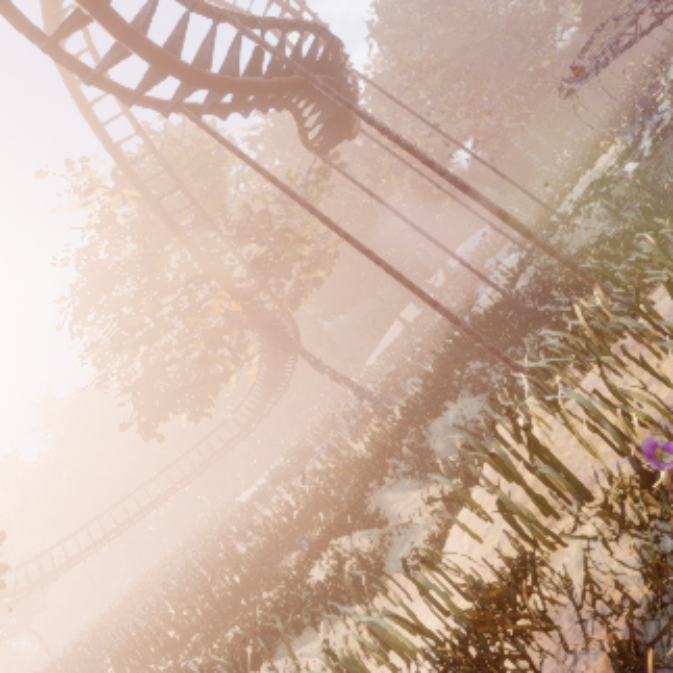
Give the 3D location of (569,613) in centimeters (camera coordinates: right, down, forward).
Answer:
(183, 214, 579)

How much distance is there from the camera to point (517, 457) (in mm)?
9942

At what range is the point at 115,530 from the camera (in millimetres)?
46873

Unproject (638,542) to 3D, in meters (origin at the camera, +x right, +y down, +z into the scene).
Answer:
(2.43, 1.61, 5.85)

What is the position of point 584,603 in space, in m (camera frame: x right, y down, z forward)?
(1.93, 2.04, 5.74)

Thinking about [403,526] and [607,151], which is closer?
[403,526]

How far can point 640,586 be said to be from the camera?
550 cm

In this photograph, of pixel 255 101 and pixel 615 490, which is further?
pixel 255 101

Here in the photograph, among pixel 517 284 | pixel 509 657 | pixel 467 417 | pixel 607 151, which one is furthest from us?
pixel 607 151

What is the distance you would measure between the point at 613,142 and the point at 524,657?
35.4 metres

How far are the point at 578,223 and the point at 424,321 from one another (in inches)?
1430

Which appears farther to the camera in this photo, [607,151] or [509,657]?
[607,151]

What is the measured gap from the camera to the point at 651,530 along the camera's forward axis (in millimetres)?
5794

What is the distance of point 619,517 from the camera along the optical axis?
576 centimetres

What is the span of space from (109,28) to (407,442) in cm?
1447

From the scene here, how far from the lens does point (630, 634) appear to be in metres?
5.12

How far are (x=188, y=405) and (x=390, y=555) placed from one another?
62.7ft

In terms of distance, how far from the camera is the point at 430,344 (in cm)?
4369

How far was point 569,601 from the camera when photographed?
5.89 m

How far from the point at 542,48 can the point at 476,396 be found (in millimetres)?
66850

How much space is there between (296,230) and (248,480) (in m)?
35.7

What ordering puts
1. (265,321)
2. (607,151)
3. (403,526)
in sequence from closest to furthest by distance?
(403,526)
(265,321)
(607,151)

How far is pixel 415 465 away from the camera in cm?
1997
